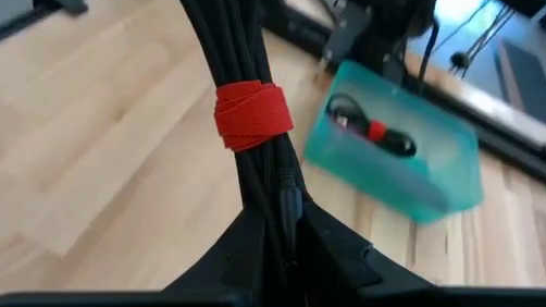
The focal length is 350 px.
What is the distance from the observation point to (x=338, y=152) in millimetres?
374

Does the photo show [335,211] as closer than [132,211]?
No

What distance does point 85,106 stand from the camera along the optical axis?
1.094 feet

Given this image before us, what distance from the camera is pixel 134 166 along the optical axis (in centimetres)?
31.5

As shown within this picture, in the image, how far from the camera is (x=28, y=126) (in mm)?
298

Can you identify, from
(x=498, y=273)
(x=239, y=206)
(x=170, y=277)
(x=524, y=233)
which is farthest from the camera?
(x=524, y=233)

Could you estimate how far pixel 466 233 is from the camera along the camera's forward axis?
1.398ft

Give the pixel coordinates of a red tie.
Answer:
(252, 115)

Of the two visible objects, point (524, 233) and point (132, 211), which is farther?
point (524, 233)

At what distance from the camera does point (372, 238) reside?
368 mm

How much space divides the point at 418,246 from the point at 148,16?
42.8 centimetres

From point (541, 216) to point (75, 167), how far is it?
584 millimetres

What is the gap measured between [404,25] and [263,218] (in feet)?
1.472

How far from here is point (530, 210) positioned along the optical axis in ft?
1.650

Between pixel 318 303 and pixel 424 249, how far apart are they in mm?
346

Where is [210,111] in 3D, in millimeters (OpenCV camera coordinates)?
(-71, -47, 391)

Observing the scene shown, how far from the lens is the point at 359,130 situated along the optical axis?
1.451 ft

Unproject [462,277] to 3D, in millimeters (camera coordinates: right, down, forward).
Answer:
(201, 131, 383)
